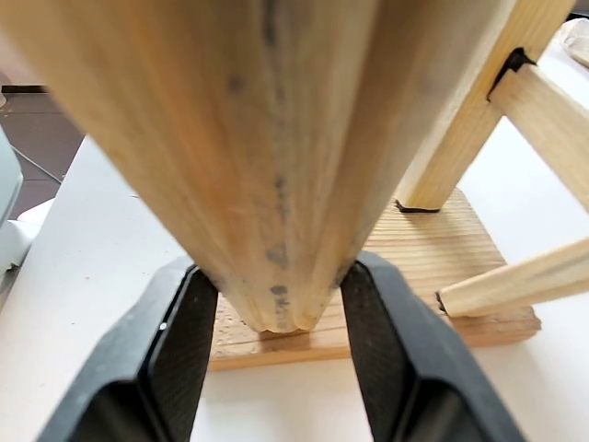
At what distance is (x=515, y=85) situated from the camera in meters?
0.15

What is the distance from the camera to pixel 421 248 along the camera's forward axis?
0.21 meters

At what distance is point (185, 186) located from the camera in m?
0.05

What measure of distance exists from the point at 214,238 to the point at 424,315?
0.159ft

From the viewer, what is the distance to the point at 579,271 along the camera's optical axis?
0.369ft

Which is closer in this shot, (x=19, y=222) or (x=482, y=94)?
(x=482, y=94)

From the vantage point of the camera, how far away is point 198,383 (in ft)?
0.24

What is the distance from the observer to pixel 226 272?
0.07 meters

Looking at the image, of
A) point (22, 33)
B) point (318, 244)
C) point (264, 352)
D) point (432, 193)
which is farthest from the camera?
point (432, 193)

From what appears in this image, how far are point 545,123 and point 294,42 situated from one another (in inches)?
6.63

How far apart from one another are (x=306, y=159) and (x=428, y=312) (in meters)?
0.04

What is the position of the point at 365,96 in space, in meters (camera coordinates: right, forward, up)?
(0.010, 0.037, 0.019)

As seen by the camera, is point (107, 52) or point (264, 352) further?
point (264, 352)

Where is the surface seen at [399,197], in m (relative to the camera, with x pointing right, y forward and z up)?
(0.093, 0.235, 0.033)

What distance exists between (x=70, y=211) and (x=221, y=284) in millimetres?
241

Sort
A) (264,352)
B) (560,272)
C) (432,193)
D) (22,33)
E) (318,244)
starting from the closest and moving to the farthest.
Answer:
1. (22,33)
2. (318,244)
3. (560,272)
4. (264,352)
5. (432,193)

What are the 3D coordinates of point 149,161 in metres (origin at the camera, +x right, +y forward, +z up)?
(-0.022, 0.044, 0.012)

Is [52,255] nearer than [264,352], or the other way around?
[264,352]

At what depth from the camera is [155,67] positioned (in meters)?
0.03

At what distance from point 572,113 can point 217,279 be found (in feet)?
0.56

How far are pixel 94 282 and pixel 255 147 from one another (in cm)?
22.6

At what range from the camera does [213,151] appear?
0.04 metres

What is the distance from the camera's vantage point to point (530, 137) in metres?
0.14
